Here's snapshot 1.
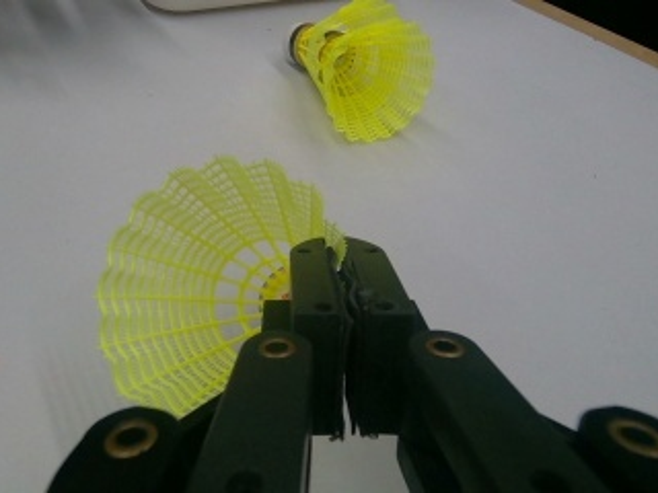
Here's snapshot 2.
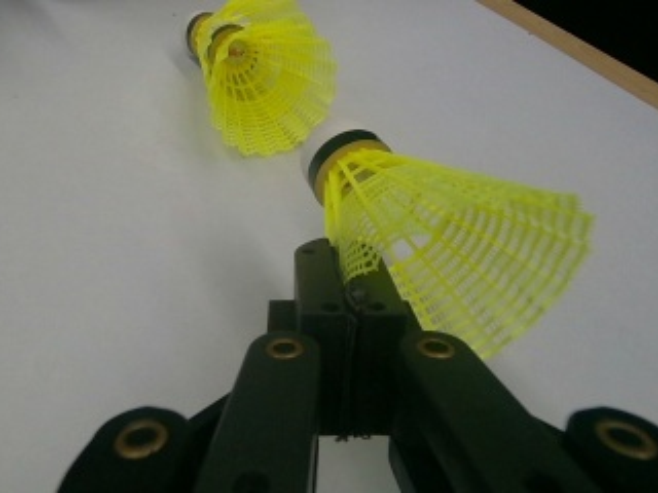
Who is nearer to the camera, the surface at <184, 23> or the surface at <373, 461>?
surface at <373, 461>
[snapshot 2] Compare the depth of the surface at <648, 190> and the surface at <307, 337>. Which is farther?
surface at <648, 190>
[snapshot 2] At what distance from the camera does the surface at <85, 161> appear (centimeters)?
19.9
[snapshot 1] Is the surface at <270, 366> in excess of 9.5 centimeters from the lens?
No.
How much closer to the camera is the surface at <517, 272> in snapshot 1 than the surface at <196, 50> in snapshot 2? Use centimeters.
3.7
